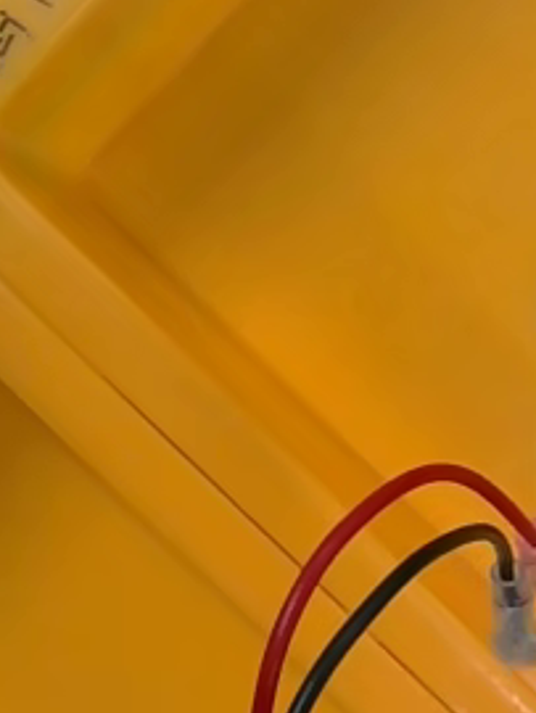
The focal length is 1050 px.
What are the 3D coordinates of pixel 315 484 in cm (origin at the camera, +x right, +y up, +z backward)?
(1.0, -2.7, -21.4)

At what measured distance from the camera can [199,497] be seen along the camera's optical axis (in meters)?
0.213

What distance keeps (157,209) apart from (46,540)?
0.093m

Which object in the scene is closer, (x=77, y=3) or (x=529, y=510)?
(x=77, y=3)

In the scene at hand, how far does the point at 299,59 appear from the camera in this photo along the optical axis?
0.273 meters

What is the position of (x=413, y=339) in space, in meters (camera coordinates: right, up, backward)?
(0.038, 0.004, -0.274)

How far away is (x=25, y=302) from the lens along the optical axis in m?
0.213

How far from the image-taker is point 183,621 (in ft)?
0.919

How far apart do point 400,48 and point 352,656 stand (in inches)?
5.95

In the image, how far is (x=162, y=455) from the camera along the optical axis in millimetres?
213

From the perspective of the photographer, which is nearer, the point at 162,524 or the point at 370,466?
the point at 162,524

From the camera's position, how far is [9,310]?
0.700 feet

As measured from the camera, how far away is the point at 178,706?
281 mm

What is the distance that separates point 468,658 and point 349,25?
15.8 centimetres

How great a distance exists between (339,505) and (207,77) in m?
0.121

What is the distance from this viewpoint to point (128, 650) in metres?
0.281

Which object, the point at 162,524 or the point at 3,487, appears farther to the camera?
the point at 3,487

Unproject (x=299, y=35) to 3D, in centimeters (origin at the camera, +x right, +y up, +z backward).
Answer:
(0.8, 7.9, -27.3)

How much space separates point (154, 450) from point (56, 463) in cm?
7.5

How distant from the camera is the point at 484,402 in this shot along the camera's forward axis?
274mm

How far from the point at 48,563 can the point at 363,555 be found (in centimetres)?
10.6
